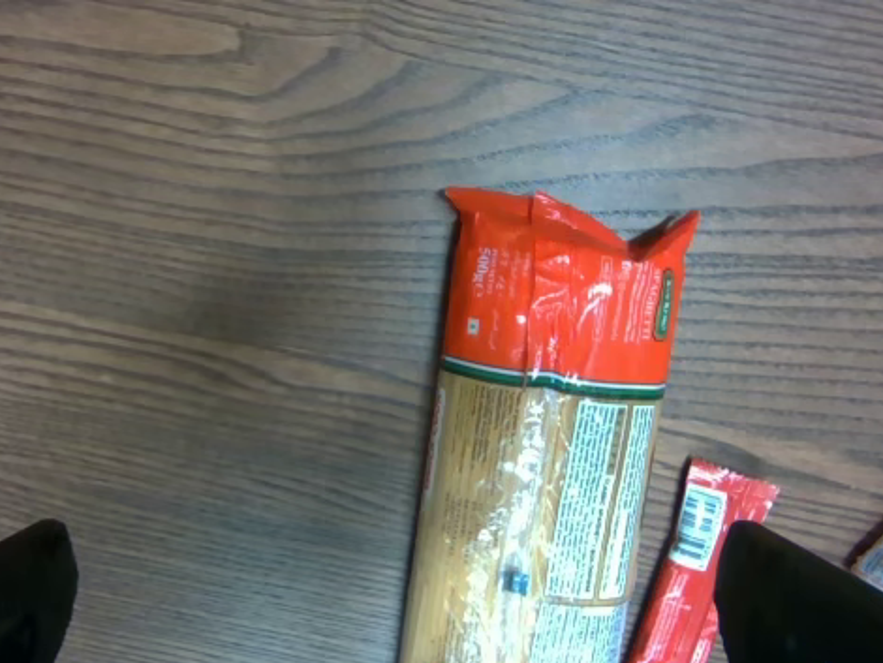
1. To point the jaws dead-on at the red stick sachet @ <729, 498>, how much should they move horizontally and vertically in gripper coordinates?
Right: 13.7 centimetres and down: 9.2 centimetres
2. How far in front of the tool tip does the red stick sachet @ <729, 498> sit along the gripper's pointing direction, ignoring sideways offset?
11.9 centimetres
